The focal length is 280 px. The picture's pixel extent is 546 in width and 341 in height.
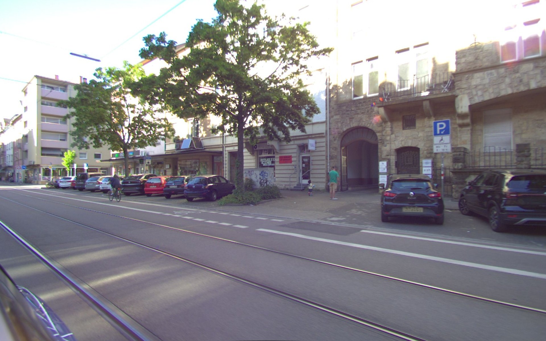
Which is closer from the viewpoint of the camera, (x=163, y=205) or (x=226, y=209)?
(x=226, y=209)

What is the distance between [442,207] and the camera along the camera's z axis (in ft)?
25.8

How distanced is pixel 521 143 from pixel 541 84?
2.58 m

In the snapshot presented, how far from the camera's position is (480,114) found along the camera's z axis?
1362 centimetres

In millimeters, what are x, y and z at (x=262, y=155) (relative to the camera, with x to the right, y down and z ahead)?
(-550, -1326, 26410)

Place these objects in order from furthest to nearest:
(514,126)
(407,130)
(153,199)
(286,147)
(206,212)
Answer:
(286,147) → (153,199) → (407,130) → (514,126) → (206,212)

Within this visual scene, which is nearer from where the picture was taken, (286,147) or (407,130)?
(407,130)

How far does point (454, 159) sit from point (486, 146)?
2.56 metres

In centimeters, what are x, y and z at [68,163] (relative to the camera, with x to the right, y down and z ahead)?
(-3381, -97, 4779)

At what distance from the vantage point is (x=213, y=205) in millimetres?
14320

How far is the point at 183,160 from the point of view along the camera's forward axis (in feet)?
101

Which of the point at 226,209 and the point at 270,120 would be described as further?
the point at 270,120

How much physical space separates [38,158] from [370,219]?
185 feet

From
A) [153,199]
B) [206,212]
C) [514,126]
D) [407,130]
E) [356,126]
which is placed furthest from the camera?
[153,199]

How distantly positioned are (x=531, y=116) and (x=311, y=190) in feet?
34.8

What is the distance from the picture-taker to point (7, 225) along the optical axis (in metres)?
8.83

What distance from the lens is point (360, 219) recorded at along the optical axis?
9499mm

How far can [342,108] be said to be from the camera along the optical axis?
18387mm

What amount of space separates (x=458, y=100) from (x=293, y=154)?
34.8 feet

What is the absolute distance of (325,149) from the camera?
19183 millimetres

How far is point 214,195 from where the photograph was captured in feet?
53.3

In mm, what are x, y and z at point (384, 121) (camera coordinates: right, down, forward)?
(6524, -2657, 16001)

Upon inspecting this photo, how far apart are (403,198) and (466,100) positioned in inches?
309
